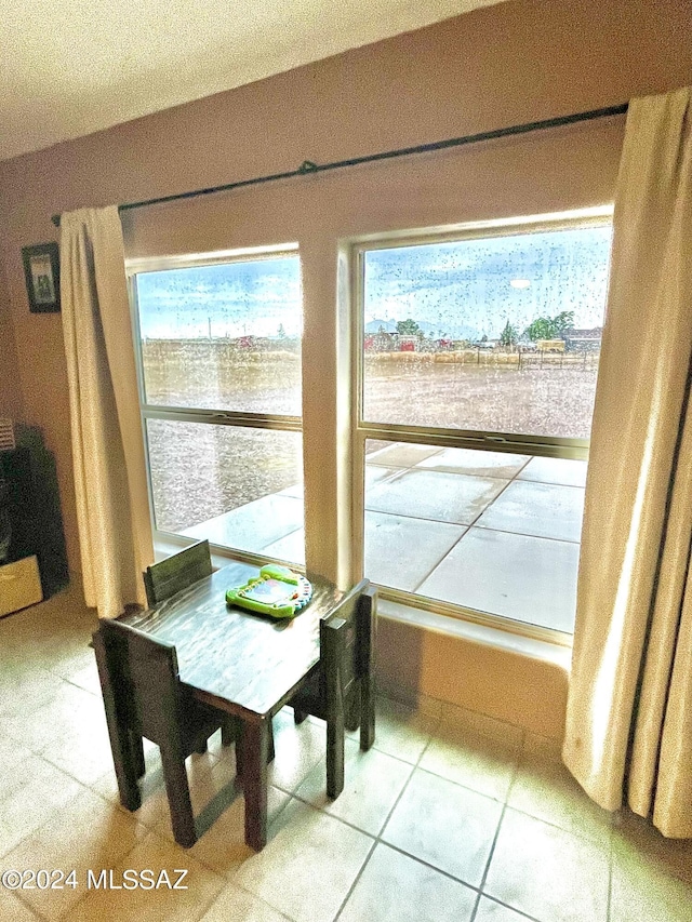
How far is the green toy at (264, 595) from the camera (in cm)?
180.2
